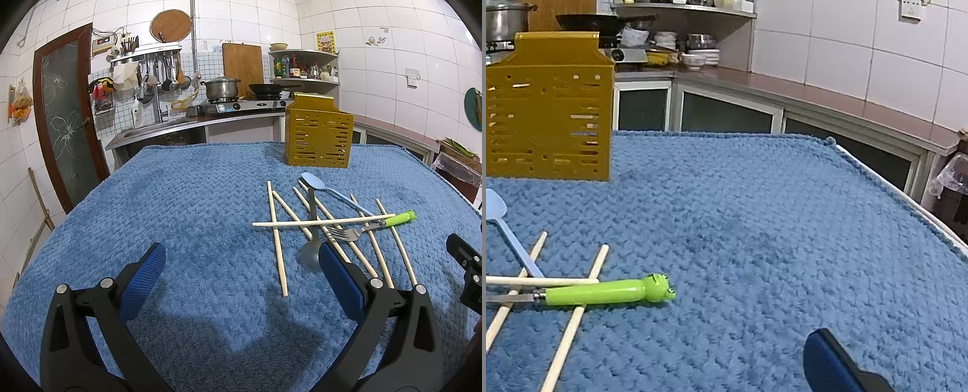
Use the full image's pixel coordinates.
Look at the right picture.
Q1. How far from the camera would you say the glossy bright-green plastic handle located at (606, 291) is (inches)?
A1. Roughly 8.9 in from the viewpoint.

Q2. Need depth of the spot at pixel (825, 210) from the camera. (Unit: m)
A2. The camera is 0.439 m from the spot at pixel (825, 210).

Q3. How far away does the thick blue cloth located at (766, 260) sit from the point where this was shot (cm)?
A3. I'd say 31.8 cm.

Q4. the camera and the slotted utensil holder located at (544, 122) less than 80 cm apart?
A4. Yes.

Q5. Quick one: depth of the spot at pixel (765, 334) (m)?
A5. Roughly 0.235 m from the viewpoint.

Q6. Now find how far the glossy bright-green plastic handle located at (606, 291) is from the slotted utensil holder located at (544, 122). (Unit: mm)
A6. 237 mm

